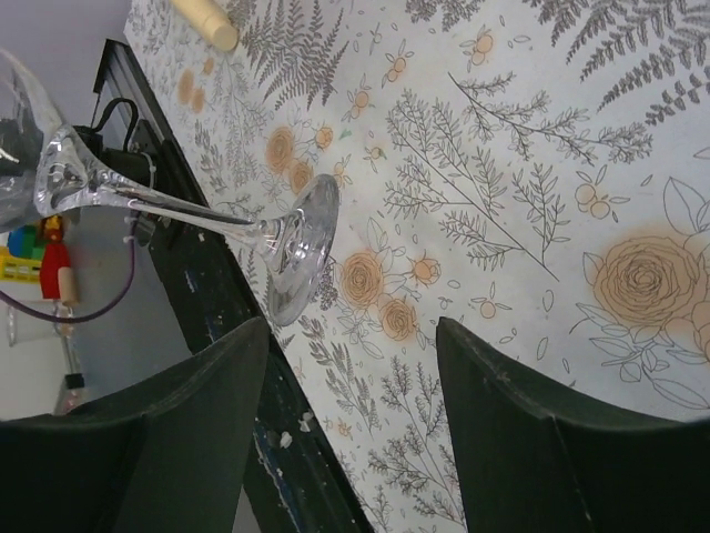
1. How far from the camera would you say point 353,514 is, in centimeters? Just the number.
31.4
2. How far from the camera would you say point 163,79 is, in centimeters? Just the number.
54.9
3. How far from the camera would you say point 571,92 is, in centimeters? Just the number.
21.2
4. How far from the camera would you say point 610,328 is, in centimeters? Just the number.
20.0
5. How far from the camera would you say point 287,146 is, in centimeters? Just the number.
36.8
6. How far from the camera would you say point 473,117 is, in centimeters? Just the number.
24.9
